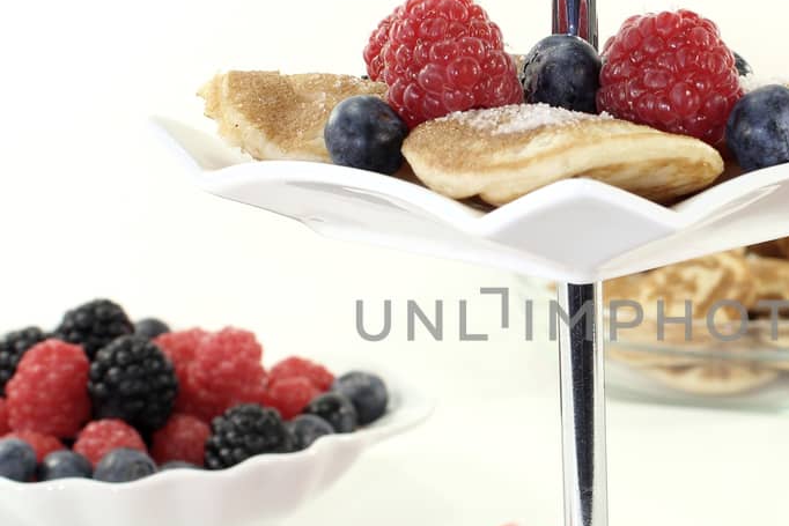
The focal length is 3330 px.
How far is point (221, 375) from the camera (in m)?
0.752
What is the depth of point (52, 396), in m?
0.730
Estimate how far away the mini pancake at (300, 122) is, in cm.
52.3
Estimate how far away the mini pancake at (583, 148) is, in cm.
49.4
